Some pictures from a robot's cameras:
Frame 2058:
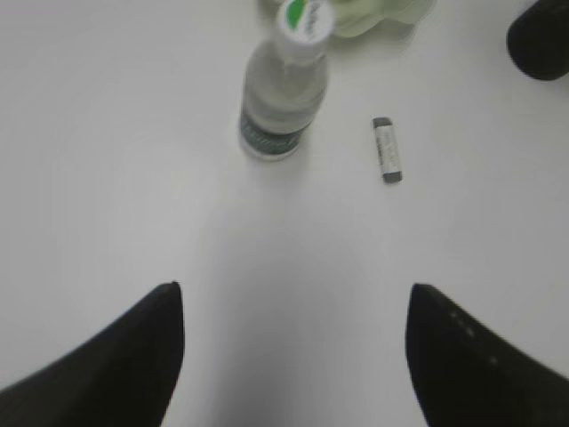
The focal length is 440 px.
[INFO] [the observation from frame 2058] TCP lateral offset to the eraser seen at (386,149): right by 0.090 m
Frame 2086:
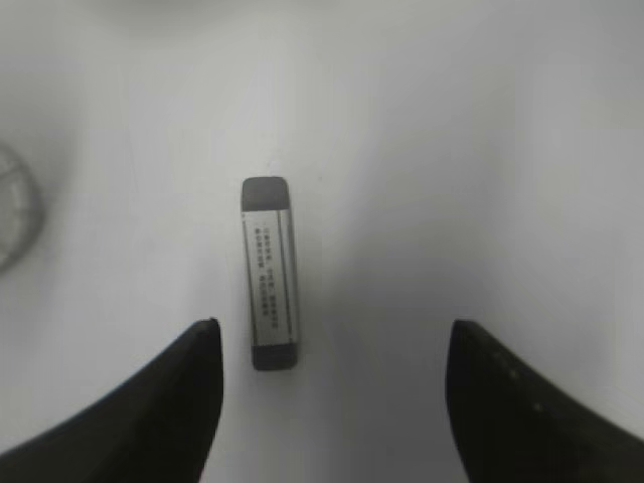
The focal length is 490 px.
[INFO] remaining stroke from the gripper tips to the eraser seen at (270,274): 0.050 m
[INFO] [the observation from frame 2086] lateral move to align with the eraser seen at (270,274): left by 0.020 m
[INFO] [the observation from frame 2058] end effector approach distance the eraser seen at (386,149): 0.296 m
